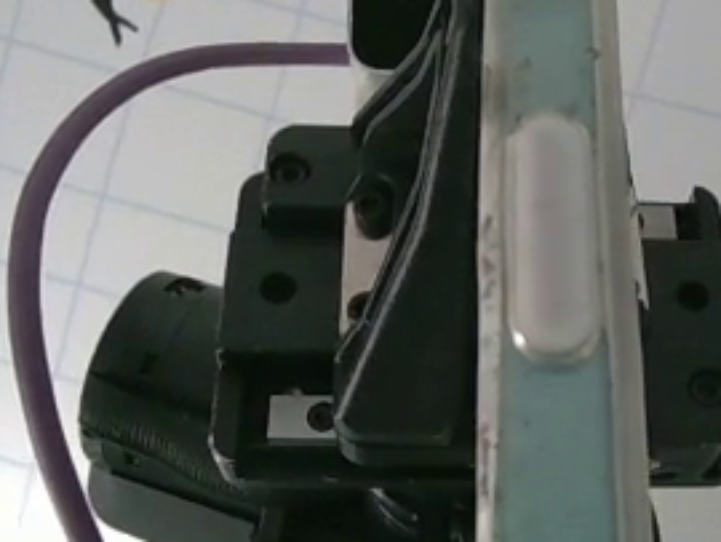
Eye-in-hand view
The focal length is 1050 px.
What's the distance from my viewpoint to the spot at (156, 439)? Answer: Roughly 277 mm from the viewpoint.
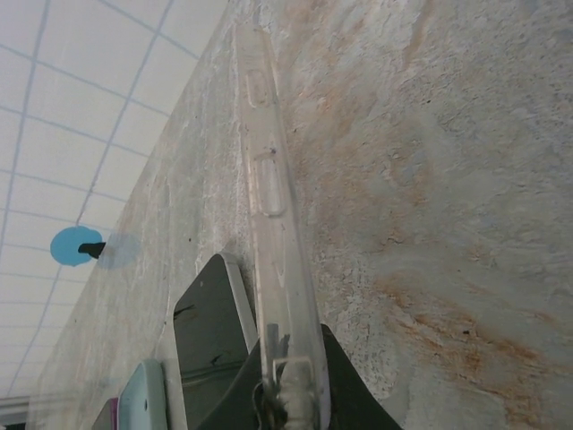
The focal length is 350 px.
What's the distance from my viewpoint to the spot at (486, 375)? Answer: Roughly 89 mm from the viewpoint.
